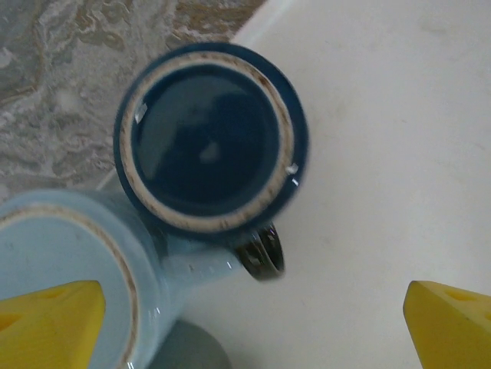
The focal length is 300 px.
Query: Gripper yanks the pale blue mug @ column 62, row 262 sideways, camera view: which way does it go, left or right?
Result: right
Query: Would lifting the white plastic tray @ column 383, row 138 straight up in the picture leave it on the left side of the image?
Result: no
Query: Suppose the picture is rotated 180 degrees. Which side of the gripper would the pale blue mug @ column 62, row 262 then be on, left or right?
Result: right
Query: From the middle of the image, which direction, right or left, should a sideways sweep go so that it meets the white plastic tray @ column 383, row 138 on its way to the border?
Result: right
